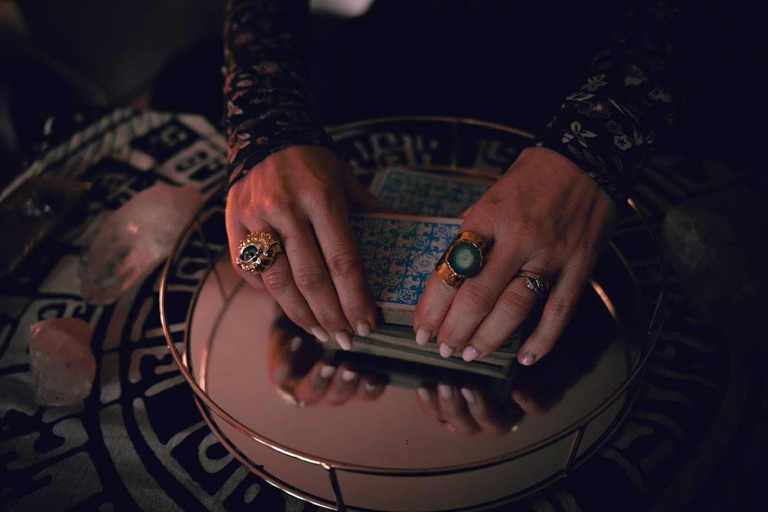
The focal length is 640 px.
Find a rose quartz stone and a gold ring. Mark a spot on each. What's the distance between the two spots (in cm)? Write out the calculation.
Rose quartz stone: at (134, 239), depth ≈ 41.5 cm
Gold ring: at (461, 258), depth ≈ 28.2 cm
Difference across the image ≈ 19.6 cm
Depth difference = 41.5 - 28.2 = 13.3 cm
Straight-line distance = √(difference across the image² + depth difference²) = √(19.6² + 13.3²) = 23.7 cm
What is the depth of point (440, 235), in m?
0.33
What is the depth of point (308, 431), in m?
0.32
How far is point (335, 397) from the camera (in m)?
0.33
